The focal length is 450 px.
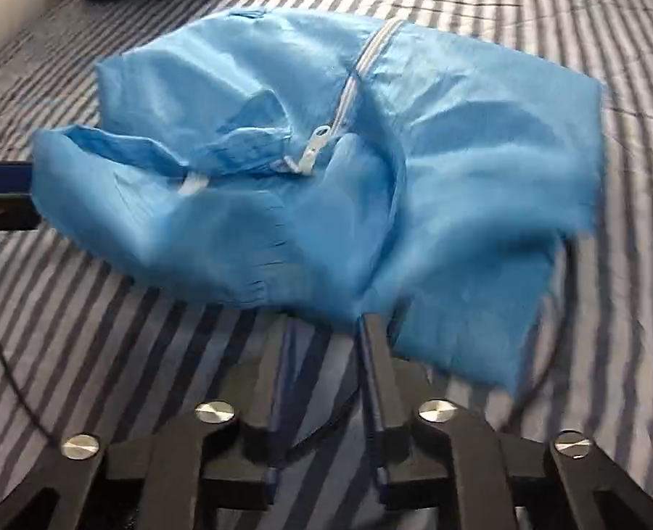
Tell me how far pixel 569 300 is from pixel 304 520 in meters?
0.171

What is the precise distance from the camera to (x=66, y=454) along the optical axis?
0.064 meters

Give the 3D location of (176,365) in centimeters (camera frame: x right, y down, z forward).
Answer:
(-7.6, 5.3, 21.7)

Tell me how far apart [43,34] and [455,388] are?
67.9 cm

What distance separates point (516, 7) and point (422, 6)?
10.3cm

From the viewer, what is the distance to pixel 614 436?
17.3cm

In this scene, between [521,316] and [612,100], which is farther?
[612,100]

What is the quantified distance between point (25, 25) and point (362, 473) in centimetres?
79.0

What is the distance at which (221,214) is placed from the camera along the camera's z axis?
17.4 centimetres

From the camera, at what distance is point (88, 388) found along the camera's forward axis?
214 mm

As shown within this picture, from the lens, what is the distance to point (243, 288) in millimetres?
179

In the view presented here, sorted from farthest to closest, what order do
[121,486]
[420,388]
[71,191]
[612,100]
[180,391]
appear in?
[612,100], [180,391], [71,191], [420,388], [121,486]

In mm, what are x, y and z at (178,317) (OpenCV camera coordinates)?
(-79, 30, 231)

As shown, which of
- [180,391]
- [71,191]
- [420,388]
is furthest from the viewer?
[180,391]

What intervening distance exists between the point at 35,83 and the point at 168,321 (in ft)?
1.291

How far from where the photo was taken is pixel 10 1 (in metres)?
0.509

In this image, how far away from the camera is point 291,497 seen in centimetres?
17.9

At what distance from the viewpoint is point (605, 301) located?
21.2 cm

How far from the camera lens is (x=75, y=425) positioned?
0.664 feet

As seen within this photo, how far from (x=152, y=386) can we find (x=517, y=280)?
188 mm

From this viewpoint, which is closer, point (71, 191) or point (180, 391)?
point (71, 191)

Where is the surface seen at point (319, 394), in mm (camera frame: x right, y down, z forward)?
(-3, 60, 201)
